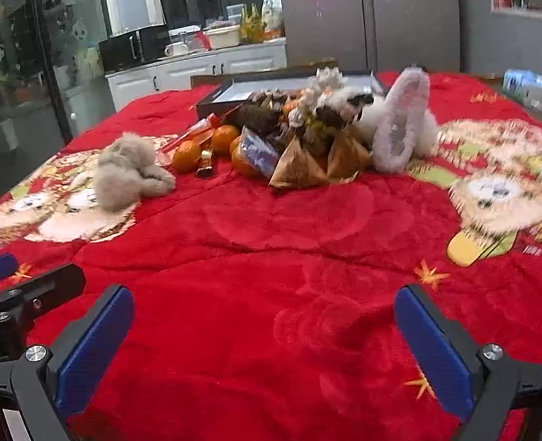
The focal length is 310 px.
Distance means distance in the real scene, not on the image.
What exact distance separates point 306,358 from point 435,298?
9.0cm

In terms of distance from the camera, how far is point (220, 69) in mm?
1802

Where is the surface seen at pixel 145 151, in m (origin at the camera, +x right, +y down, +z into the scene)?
(-0.142, -0.076, 0.328)

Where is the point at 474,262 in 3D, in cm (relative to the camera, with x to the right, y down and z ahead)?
(14.5, 3.3, 18.7)

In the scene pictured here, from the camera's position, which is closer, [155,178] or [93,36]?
[155,178]

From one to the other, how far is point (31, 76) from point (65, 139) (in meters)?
0.504

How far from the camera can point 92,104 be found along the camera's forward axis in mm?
1897

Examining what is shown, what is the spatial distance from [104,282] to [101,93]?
2.337 m

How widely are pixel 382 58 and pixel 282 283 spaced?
145.3 cm

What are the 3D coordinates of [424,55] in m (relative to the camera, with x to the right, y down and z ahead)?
(0.758, -0.785, 1.226)

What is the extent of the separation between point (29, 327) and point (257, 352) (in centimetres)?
11.4

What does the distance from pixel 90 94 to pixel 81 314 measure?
2.270 m

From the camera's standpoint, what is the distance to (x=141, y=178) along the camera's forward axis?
314mm

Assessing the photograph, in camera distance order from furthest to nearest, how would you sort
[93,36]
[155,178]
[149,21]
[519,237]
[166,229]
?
1. [149,21]
2. [93,36]
3. [155,178]
4. [166,229]
5. [519,237]

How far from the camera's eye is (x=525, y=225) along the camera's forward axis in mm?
202

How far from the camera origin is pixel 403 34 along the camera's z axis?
1187 mm

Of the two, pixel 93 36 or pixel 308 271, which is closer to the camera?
pixel 308 271

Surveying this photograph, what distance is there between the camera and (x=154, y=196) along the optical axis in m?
0.320

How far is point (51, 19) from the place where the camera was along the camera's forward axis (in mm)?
1313

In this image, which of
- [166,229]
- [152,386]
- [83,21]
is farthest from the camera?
[83,21]

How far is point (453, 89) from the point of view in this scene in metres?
0.548

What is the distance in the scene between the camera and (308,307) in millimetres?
181

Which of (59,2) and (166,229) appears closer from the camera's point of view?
(166,229)
